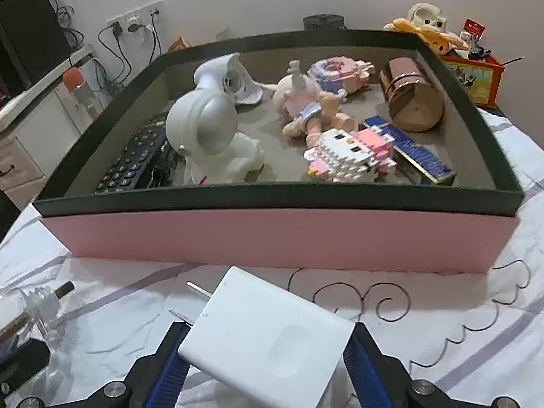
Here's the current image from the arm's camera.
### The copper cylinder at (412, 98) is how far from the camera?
It's about 0.189 m away.

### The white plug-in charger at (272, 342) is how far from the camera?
It's about 0.099 m away.

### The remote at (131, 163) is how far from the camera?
It's about 0.226 m away.

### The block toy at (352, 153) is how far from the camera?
It's about 0.167 m away.

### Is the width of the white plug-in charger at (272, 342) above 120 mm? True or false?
False

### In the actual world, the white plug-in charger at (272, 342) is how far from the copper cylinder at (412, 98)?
The distance is about 0.199 m.

